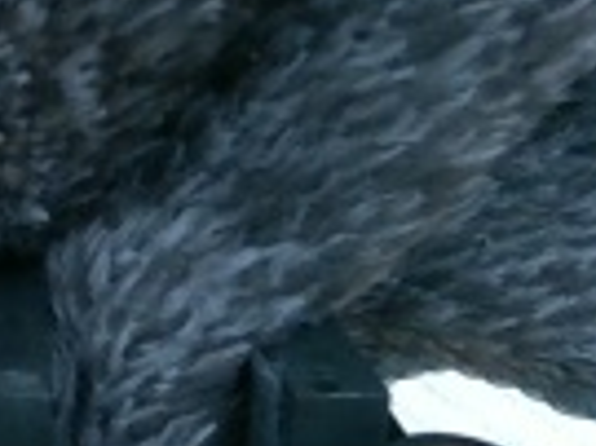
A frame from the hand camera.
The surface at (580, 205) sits 9.6 centimeters from the camera.
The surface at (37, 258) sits 8.5 centimeters from the camera.
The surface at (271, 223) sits 8.1 centimeters from the camera.
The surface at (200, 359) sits 8.1 centimeters from the camera.
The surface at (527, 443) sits 18.2 centimeters from the camera.
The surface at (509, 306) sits 9.9 centimeters from the camera.
